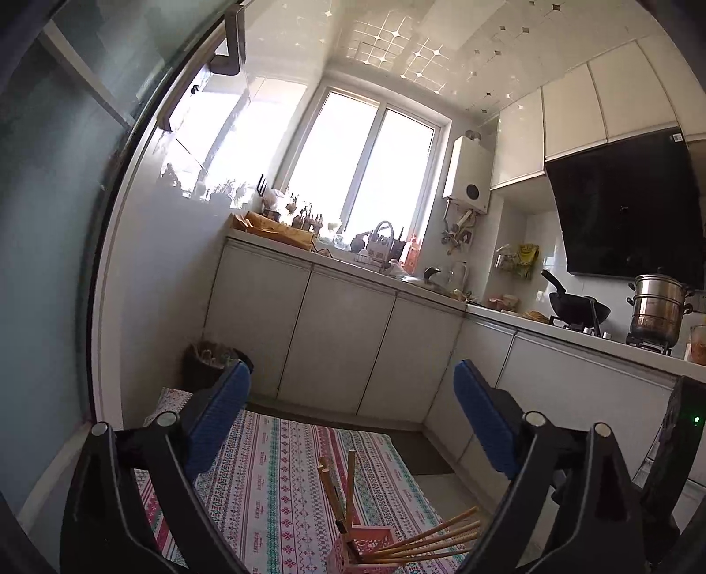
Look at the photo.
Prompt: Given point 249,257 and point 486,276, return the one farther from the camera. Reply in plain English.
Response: Point 486,276 is farther.

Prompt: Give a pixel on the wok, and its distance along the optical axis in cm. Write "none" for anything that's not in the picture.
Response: 578,307, 83.4cm

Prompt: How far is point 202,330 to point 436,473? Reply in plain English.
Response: My estimate is 125.8cm.

